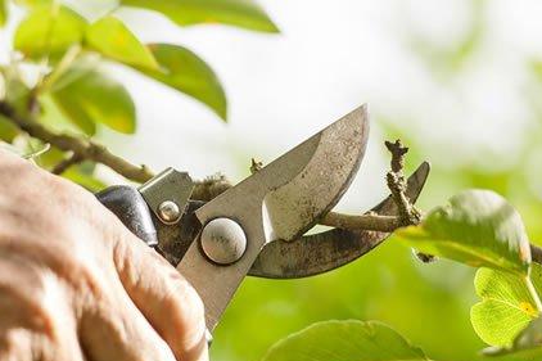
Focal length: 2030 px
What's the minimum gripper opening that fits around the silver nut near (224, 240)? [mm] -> 17
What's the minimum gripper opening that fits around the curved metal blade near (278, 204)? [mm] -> 28
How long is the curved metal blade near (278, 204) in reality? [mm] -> 89
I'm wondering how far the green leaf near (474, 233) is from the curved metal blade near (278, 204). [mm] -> 125
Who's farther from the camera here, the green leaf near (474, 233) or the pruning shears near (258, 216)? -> pruning shears
